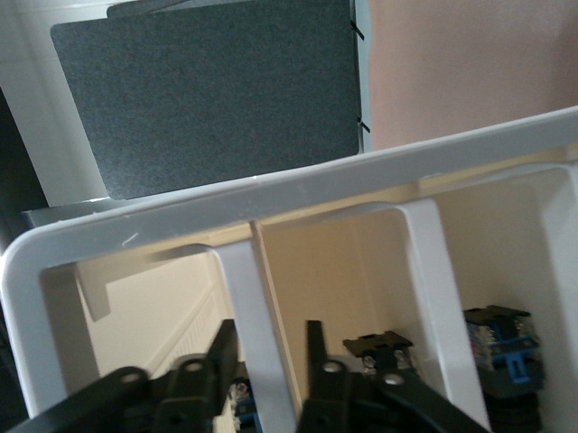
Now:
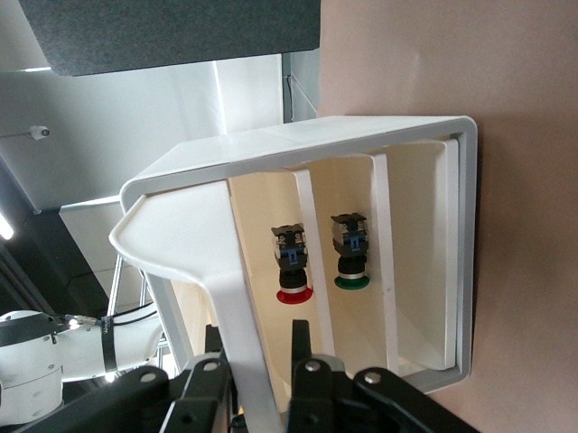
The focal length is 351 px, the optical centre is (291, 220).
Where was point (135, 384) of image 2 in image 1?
on the gripper
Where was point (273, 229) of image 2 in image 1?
[347, 343]
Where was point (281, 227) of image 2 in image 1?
[363, 339]
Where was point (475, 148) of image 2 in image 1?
out of view
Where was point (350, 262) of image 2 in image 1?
[512, 410]
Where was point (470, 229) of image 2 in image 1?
out of view
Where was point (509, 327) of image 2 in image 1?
out of view
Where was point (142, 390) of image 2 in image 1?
on the gripper
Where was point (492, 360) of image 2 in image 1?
out of view
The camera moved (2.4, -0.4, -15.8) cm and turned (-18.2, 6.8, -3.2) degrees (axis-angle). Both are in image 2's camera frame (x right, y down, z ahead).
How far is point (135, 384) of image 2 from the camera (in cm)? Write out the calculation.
Match in image 1: it moves with the camera, so can't triangulate
Depth by eye ≈ 10.5 cm
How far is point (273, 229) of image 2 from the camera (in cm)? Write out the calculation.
Match in image 1: (347, 343)
Lens distortion: small
Without the rotation = (347, 343) rotated by (18.2, -6.8, 3.2) degrees = (299, 228)
Shift in x = 299 − 273 = 26 px
Pixels from centre = 299 − 291 = 8 px
Depth = (focal length × move right − pixels from centre × move ahead) / shift = (351 × 2.4 − 8 × (-15.8)) / 26 = (842.4 − (-126.4)) / 26 = 968.8 / 26 = 37.3 cm
